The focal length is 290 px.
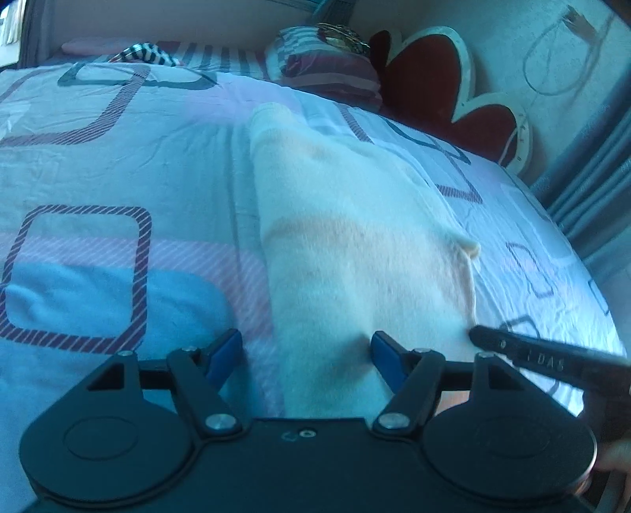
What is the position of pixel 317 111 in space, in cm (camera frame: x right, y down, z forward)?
(1.2, -23.0, 39.1)

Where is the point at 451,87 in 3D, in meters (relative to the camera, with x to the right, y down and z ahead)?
(0.635, -0.800, 1.012)

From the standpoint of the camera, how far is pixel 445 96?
1052 millimetres

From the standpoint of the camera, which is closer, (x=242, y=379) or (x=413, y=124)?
(x=242, y=379)

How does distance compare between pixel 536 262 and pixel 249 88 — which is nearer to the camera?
pixel 249 88

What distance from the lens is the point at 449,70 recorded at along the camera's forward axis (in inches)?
39.40

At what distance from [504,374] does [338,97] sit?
1.376m

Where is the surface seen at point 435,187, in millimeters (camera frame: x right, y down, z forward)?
(183, -116, 386)

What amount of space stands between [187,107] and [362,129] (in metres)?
0.261

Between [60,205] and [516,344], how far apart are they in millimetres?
332

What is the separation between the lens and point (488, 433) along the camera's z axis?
49mm

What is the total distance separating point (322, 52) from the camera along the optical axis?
1070mm

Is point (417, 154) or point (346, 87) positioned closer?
point (417, 154)

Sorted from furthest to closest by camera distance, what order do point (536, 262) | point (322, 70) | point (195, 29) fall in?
1. point (195, 29)
2. point (322, 70)
3. point (536, 262)

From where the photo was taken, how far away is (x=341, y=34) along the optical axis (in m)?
1.154

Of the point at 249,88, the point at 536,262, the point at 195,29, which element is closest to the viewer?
the point at 249,88

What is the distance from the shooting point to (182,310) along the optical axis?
0.487ft

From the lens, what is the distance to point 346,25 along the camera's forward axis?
4.595 feet

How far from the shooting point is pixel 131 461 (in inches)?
1.63

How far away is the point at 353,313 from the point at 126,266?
5.29 inches

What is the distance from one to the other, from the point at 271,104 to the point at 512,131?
993 mm

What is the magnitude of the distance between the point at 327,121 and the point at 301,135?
0.183m

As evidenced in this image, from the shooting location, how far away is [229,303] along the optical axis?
162 mm
